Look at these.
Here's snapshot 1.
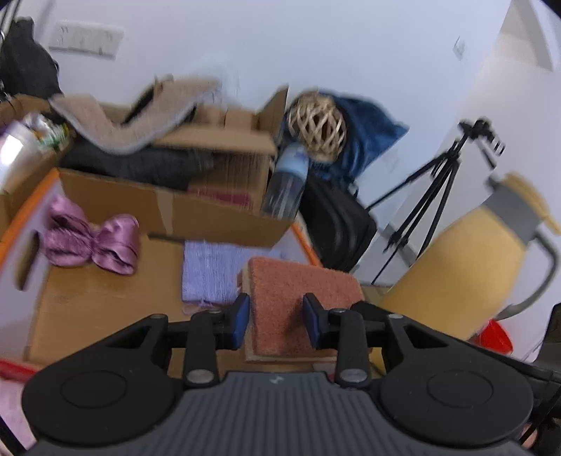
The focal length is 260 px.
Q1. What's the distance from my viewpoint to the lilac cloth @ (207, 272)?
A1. approx. 28.5 cm

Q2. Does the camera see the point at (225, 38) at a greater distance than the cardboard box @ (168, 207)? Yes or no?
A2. yes

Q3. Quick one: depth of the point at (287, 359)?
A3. approx. 13.6 cm

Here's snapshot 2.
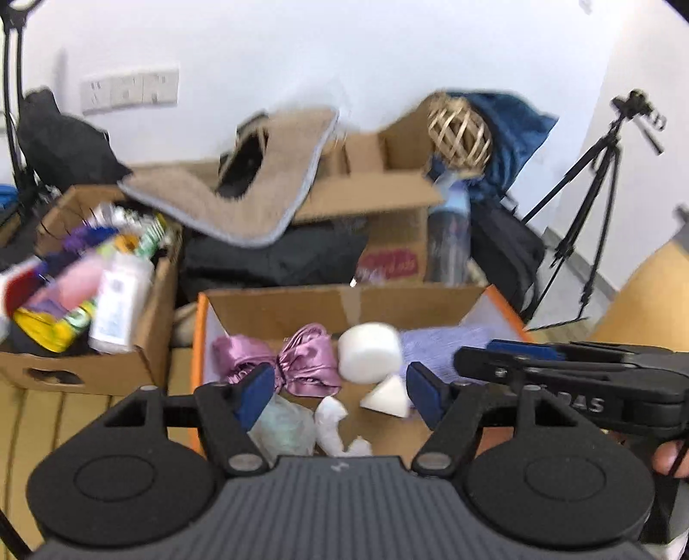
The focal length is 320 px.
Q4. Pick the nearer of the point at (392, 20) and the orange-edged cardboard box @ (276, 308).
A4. the orange-edged cardboard box @ (276, 308)

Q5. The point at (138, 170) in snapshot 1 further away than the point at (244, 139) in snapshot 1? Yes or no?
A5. no

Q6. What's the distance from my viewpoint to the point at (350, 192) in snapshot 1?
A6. approx. 75.8 cm

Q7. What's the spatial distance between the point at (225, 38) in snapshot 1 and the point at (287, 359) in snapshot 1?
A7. approx. 80.5 cm

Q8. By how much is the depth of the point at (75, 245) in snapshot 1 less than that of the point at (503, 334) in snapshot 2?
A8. 13.2 cm

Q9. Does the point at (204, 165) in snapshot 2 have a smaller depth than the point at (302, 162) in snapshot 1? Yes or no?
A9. no

